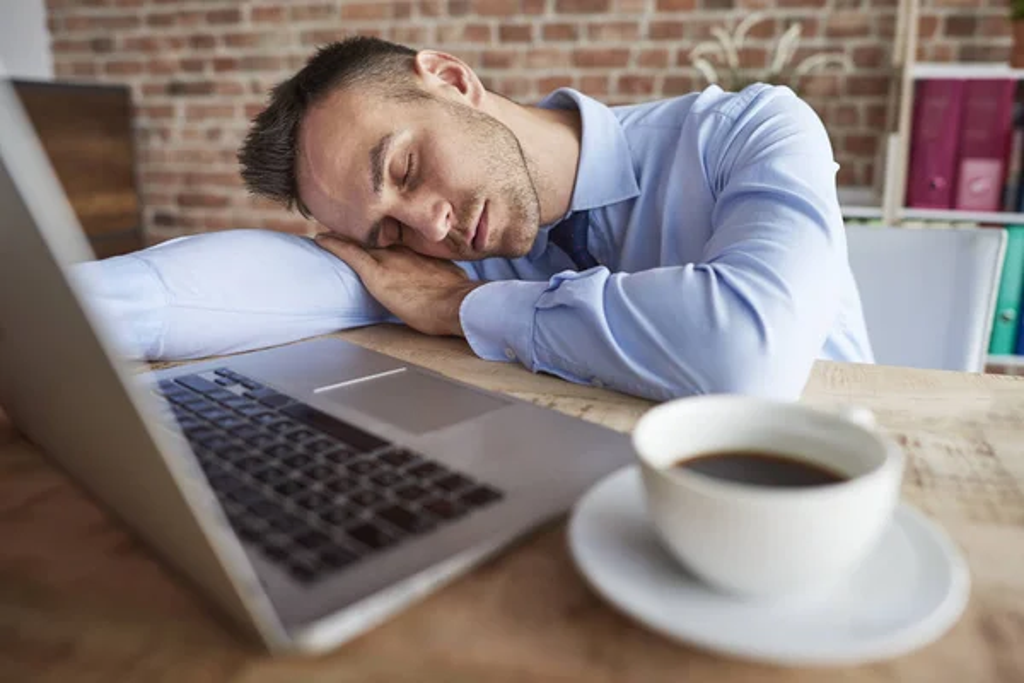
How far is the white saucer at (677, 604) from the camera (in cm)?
38.5
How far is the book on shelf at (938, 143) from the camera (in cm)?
219.5
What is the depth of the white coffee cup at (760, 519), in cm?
37.4
